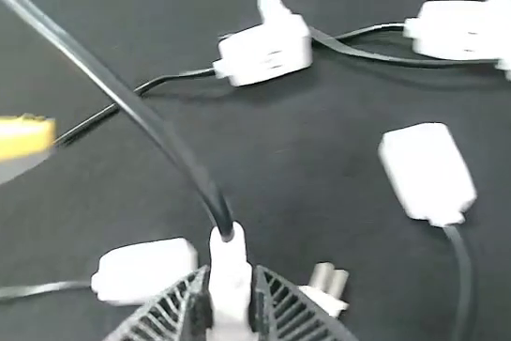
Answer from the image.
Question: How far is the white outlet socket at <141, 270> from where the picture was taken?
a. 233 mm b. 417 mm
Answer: a

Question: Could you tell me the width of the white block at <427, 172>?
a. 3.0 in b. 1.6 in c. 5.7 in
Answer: b

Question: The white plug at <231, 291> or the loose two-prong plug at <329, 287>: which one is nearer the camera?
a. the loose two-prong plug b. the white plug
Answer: b

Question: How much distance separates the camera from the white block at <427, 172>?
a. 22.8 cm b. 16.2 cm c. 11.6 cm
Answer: a

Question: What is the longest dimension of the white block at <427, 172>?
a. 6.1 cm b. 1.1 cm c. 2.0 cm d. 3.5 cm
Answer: a

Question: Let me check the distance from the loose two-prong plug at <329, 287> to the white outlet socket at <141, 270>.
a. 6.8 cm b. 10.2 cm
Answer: b

